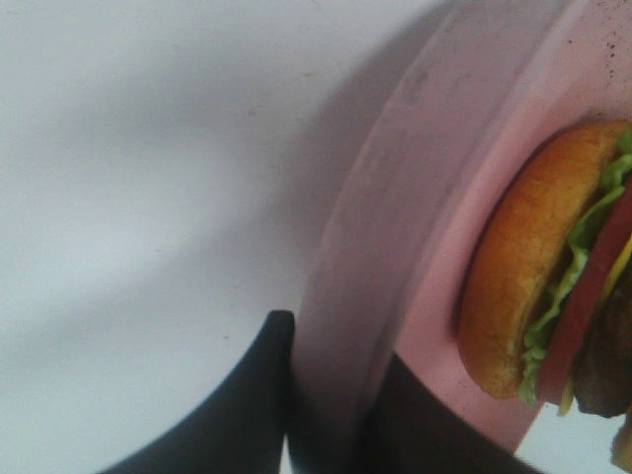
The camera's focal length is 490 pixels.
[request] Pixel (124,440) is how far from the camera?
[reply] About 186 mm
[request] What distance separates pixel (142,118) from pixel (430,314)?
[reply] About 107 mm
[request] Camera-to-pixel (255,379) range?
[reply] About 84 mm
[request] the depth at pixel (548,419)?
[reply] About 297 mm
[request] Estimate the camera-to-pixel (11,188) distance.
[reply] About 143 mm
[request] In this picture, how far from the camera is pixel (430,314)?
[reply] About 154 mm
